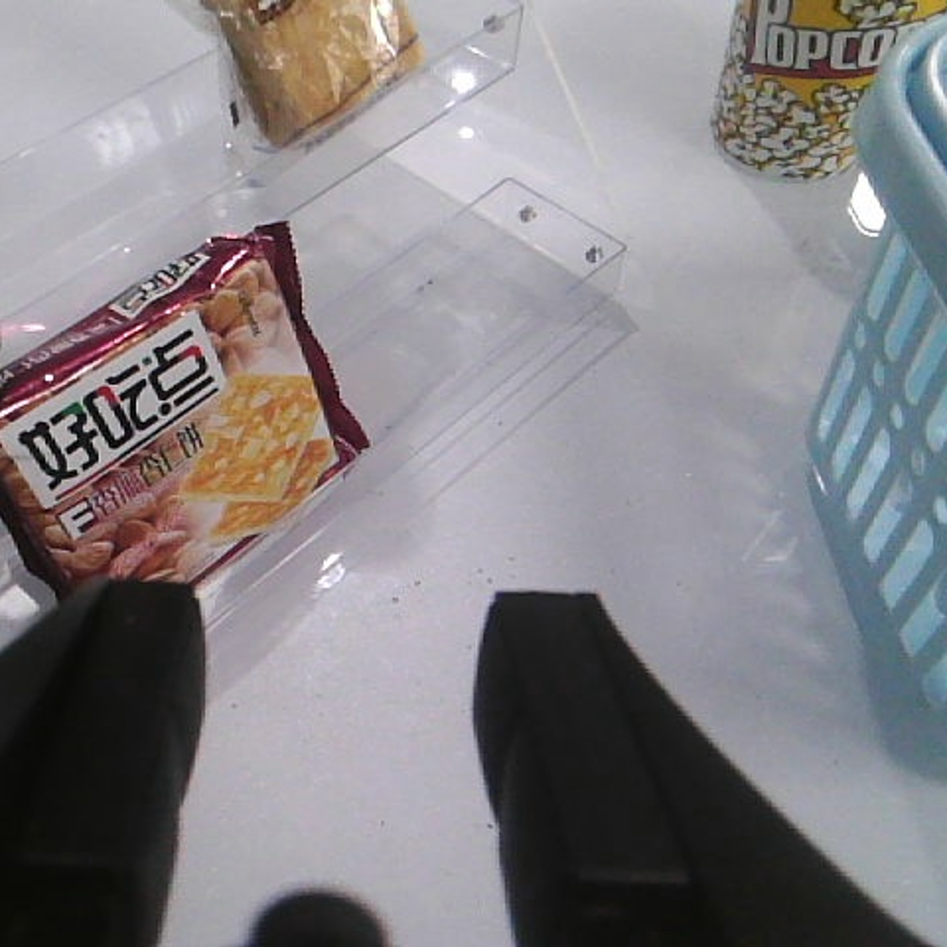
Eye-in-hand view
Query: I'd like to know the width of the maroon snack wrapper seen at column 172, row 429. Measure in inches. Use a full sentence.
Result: Width-wise, the maroon snack wrapper seen at column 172, row 429 comes in at 5.4 inches.
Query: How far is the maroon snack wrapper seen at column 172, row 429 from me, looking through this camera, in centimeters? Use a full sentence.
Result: Relative to the camera, the maroon snack wrapper seen at column 172, row 429 sits at a depth of 35.1 centimeters.
